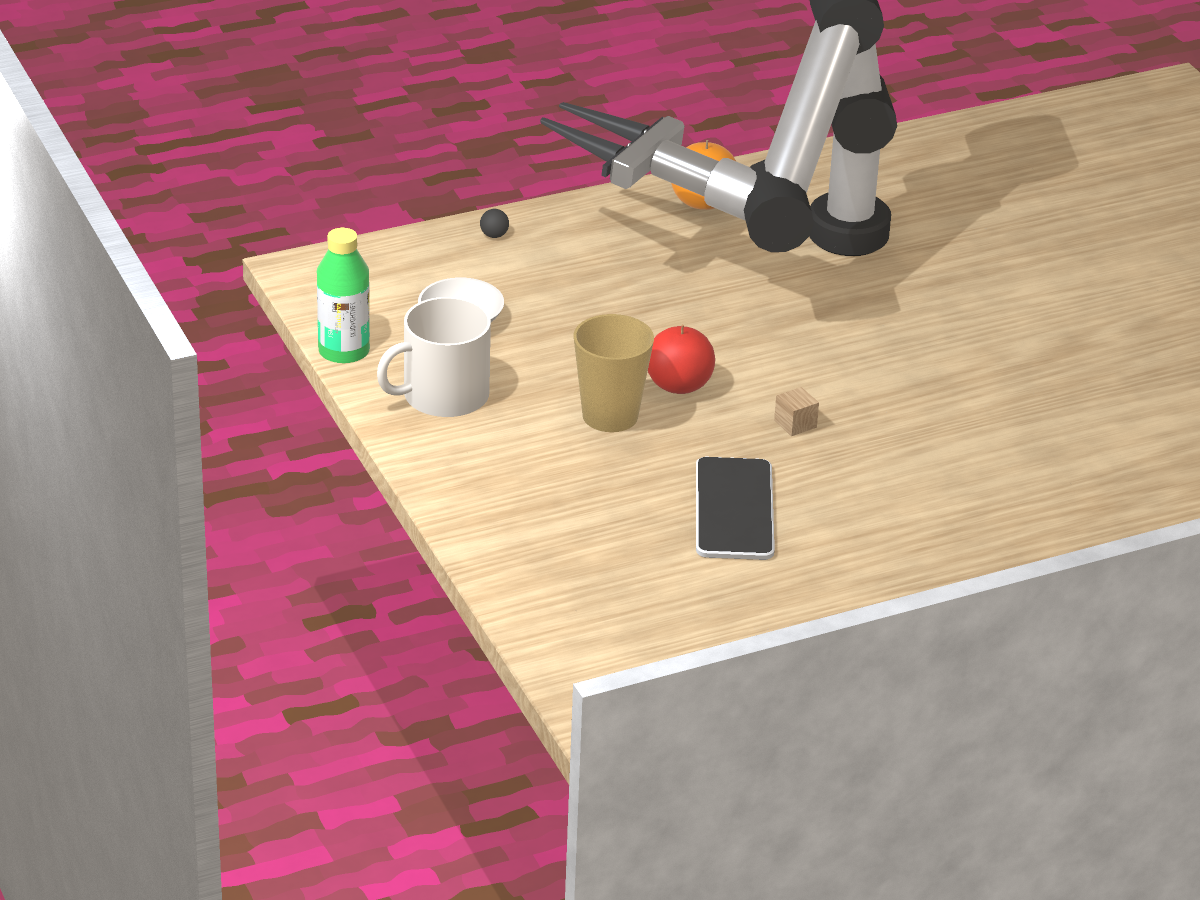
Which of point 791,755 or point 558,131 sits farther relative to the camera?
point 558,131

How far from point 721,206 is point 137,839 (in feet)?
3.065

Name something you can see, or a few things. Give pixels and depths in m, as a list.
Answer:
- phone (734, 508): 3.249 m
- cup (612, 369): 3.300 m

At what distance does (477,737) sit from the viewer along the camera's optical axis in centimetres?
401.2

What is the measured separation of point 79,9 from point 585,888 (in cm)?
280.7

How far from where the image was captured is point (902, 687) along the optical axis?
3020 millimetres

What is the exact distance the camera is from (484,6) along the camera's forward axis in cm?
548.3

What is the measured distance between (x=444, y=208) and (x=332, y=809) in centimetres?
133.3

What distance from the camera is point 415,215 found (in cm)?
495.7

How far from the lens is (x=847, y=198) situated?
3614 millimetres

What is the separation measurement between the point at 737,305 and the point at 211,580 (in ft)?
3.261

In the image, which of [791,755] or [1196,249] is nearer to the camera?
[791,755]

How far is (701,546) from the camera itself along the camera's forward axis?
10.492 ft

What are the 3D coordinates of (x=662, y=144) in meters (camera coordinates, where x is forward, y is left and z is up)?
(3.475, -0.065, 0.320)

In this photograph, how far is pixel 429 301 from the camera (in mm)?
3382

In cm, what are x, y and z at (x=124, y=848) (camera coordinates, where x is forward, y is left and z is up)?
(305.0, 43.7, -36.6)

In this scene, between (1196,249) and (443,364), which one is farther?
(1196,249)

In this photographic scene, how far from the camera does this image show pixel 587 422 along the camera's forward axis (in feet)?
11.041
